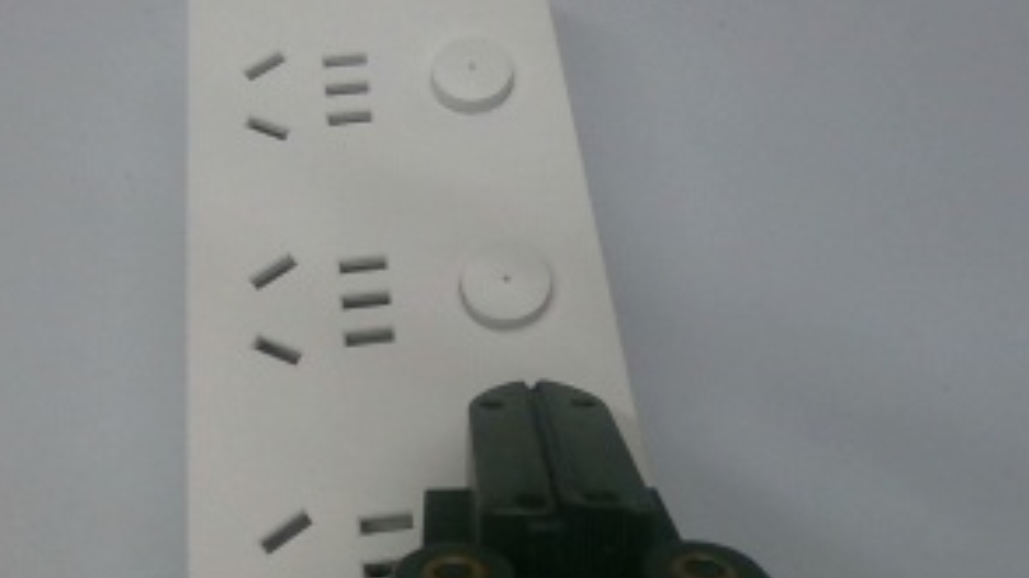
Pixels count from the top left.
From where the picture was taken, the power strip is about 120 millimeters away.
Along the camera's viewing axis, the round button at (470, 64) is 132 millimeters out.
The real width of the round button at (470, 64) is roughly 14 millimeters.
